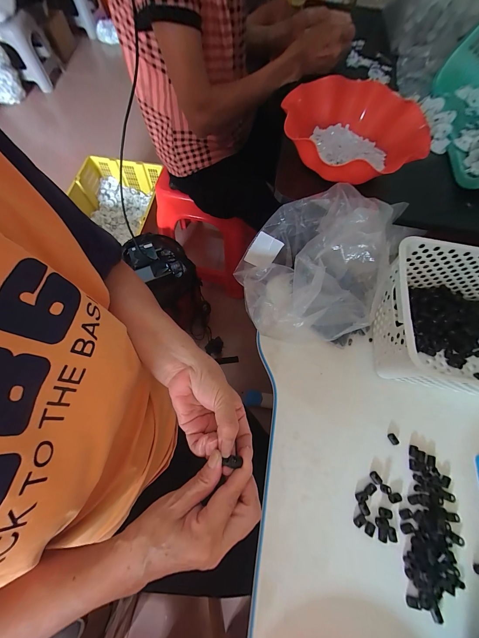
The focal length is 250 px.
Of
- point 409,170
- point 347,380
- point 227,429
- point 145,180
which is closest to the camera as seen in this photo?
point 227,429

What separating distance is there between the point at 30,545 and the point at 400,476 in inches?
16.51

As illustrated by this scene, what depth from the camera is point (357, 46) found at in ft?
2.400

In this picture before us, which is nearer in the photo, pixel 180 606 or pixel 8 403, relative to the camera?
pixel 8 403

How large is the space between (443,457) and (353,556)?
0.625 feet

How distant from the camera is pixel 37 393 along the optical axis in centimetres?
18.8

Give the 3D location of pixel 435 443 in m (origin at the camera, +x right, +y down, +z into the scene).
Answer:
(0.290, 0.185, 0.372)

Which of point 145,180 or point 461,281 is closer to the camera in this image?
point 461,281

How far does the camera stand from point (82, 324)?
0.711ft

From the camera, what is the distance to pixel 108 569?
0.693 ft

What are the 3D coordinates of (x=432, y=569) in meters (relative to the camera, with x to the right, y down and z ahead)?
(0.239, 0.310, 0.310)

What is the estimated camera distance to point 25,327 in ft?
0.589

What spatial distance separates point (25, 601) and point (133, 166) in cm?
139.6

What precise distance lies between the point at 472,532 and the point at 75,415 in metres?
0.512

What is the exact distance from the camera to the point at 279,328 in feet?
1.147

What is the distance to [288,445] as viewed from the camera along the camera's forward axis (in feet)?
1.204

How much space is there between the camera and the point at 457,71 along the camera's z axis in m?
0.621

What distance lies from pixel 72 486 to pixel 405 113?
28.25 inches

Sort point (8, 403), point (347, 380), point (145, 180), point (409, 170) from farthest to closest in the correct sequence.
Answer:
point (145, 180) → point (409, 170) → point (347, 380) → point (8, 403)

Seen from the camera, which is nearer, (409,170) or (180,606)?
(409,170)

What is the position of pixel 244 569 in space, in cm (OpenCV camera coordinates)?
(0.7, 38.7, 38.8)

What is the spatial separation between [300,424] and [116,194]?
1.378m

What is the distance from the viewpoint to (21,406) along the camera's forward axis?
17.6 centimetres
